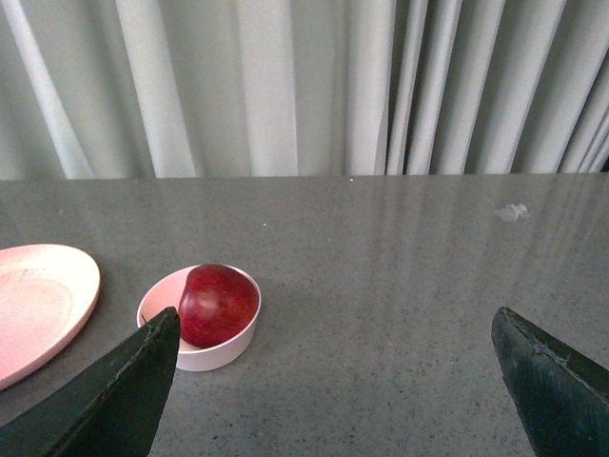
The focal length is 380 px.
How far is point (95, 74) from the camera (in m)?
0.638
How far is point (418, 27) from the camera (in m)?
0.561
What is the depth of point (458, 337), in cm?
39.7
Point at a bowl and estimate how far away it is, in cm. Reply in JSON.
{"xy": [166, 292], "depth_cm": 41.8}
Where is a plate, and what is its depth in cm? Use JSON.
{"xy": [49, 281], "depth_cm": 47.1}
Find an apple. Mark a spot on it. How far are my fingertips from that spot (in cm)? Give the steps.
Where the fingertips would meet: pixel (334, 318), depth ≈ 10.0 cm
Apple: pixel (219, 302), depth ≈ 34.8 cm
Forward = object depth - fingertip depth = 34.8 - 10.0 = 24.8 cm
Right of the fingertips ≈ -8.6 cm
Down from the fingertips ≈ 4.1 cm
Total distance = √(forward² + right² + down²) = √(24.8² + (-8.6)² + 4.1²) = 26.6 cm
